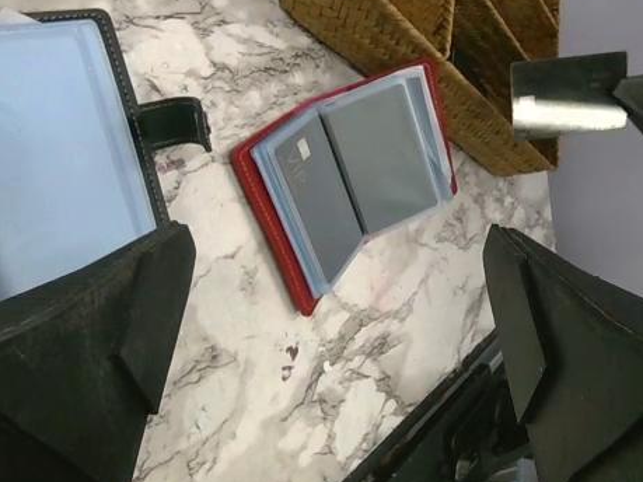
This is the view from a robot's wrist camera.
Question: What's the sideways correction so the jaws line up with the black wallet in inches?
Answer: The lateral move that lines the hand up with the black wallet is 4.1 in to the left.

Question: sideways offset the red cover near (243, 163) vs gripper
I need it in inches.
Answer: I need to move sideways to line up with the red cover, and the move is 2.1 in to the left.

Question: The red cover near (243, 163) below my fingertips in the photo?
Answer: No.

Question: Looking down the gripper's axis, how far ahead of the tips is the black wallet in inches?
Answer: Ignoring sideways offset, the black wallet is ahead of the fingertips along the gripper's axis by 0.8 in.

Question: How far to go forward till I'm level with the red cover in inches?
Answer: The remaining forward travel before the fingers are even with the red cover is 3.9 in.

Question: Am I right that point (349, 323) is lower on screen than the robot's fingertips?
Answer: Yes.

